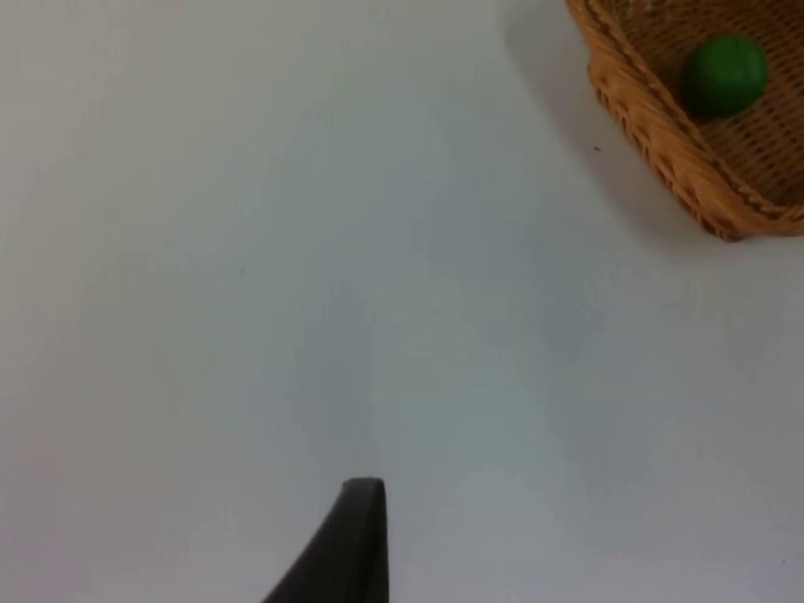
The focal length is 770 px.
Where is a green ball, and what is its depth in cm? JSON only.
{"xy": [725, 76], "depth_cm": 40.5}
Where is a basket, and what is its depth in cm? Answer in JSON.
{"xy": [653, 126], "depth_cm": 39.3}
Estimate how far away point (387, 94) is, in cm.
45.0
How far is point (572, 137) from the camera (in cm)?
44.6
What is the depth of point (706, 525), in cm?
36.7
